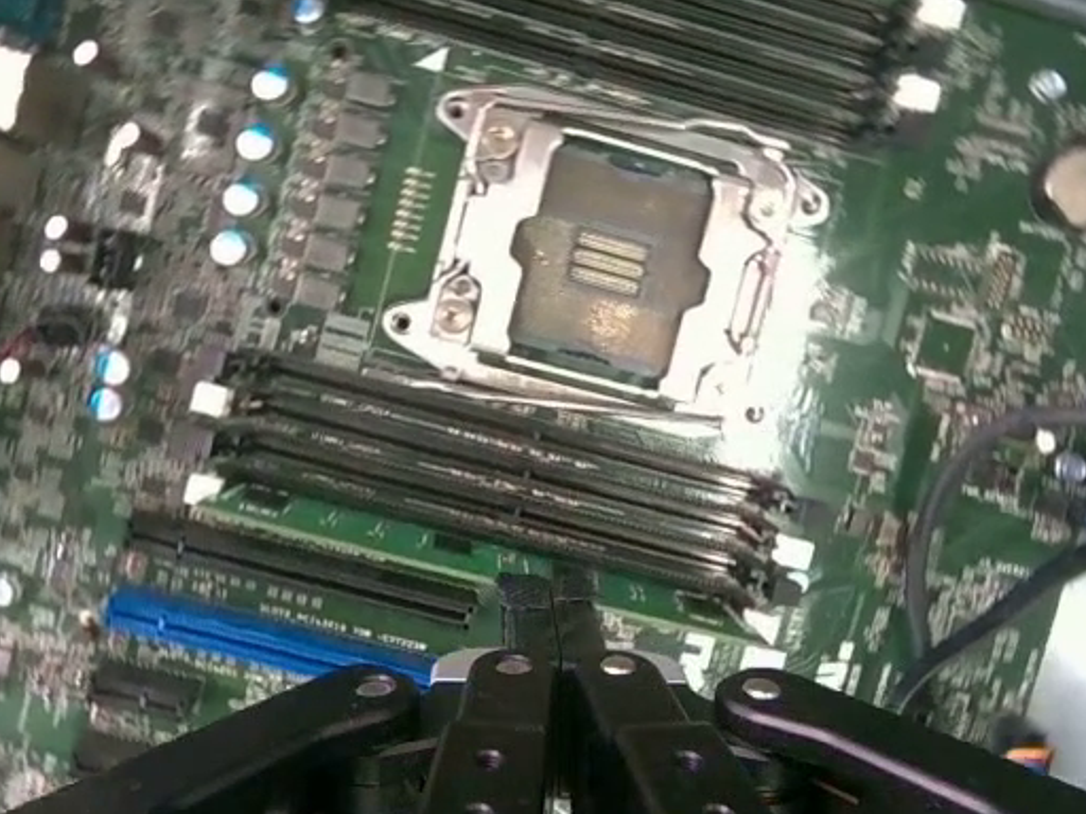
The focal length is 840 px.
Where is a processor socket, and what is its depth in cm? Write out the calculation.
Pixel: (611, 249)
Edges: (449, 217), (768, 297)
Span in the image = √((768 − 449)² + (297 − 217)²) = 329 px
Real span ≈ 8.3 cm
Distance = focal length × real span ÷ span in the image = 840 × 8.3 ÷ 329 = 21.2 cm
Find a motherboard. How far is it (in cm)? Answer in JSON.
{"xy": [508, 219], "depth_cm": 20.5}
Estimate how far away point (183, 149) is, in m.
0.21
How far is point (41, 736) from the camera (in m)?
0.22
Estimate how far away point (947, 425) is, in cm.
22.0
